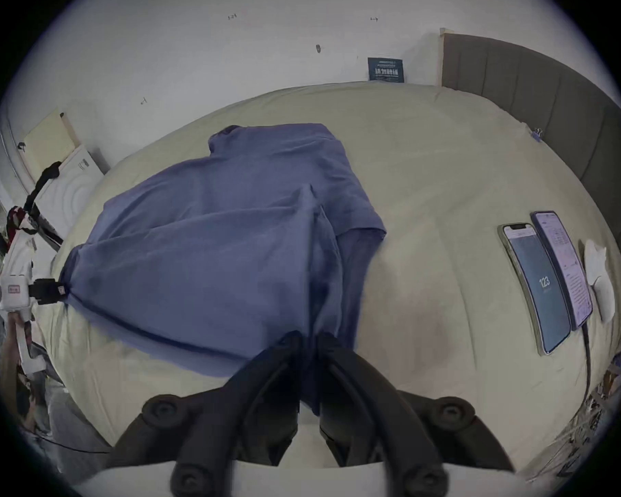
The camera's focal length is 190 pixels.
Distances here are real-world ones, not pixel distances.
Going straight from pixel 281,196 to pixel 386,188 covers 11.2 cm.
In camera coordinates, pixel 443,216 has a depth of 16.2 cm.
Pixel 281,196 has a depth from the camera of 19.6 cm.
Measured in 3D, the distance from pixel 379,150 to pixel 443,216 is 12.8 cm.
